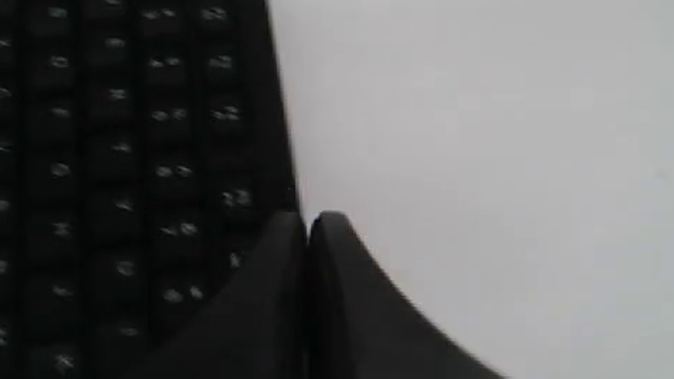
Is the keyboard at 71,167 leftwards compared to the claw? yes
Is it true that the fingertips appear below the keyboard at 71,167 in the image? Yes.
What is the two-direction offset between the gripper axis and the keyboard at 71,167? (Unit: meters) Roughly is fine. Move the gripper 0.07 meters left and 0.02 meters down.
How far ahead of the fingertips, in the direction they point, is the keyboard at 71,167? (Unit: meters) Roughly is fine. That'd be 0.10 meters.
